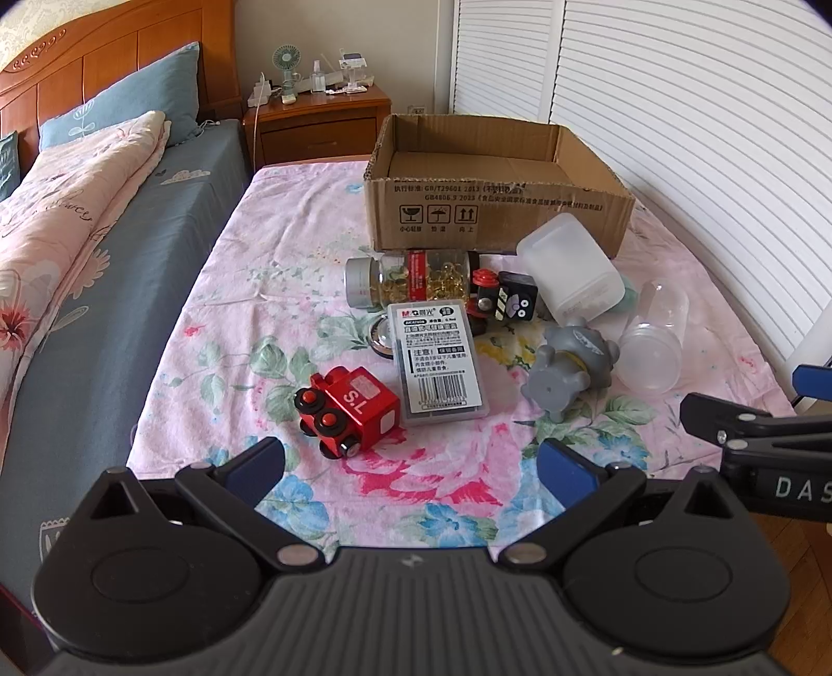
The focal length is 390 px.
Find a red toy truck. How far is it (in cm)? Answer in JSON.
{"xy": [348, 409], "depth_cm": 21.5}
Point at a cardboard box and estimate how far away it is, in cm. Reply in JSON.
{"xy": [446, 181], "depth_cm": 30.3}
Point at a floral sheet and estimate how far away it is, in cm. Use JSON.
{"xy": [267, 317], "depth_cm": 30.5}
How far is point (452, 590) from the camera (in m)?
0.052
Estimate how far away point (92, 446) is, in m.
0.300
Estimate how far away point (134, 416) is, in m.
0.337
